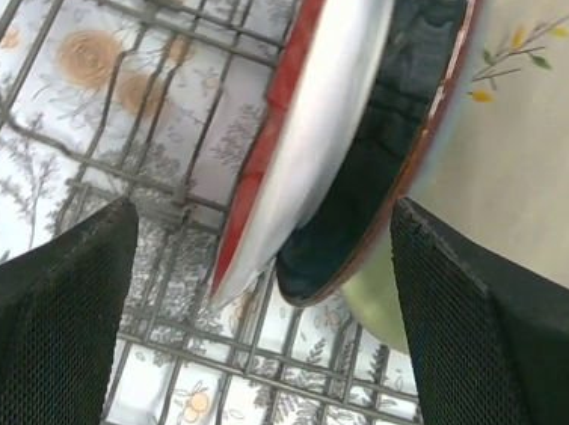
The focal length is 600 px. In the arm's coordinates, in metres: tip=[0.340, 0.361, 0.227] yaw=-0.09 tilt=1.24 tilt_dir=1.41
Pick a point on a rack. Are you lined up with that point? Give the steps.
Rack: at (245, 401)
Going straight down, the gripper lands at: (238, 236)
Offset right in the image ≈ 0.031 m
Offset up in the image ≈ -0.059 m
Image right, in the arm's axes = (cos(yaw), sin(yaw)) = (cos(-0.09), sin(-0.09)) = (0.996, -0.090)
Image up, in the arm's axes = (-sin(yaw), cos(yaw)) = (0.090, 0.996)
Move = offset right · image right + offset up · image up = 0.031 · (0.996, -0.090) + (-0.059) · (0.090, 0.996) = (0.026, -0.062) m
Target = tip + move = (0.340, 0.361) + (0.026, -0.062) = (0.366, 0.299) m
Distance to move = √(0.026² + (-0.062)²) = 0.067 m
Lined up (within 0.02 m)? 0.067 ≥ 0.02, so no
